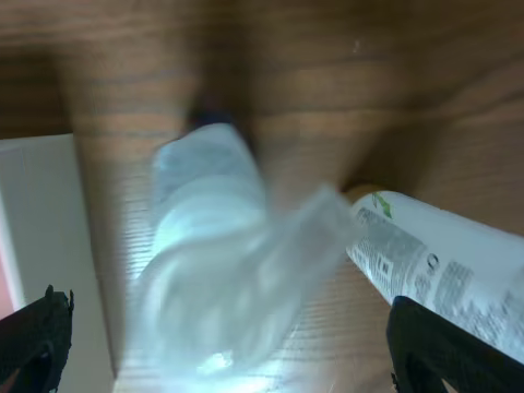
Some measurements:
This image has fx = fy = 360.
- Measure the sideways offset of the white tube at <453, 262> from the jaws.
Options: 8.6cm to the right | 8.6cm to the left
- 8.6cm to the right
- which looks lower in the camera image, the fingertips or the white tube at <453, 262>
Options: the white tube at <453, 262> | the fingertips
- the fingertips
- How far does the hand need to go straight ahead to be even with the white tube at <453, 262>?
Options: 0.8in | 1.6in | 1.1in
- 1.6in
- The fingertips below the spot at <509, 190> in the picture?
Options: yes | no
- yes
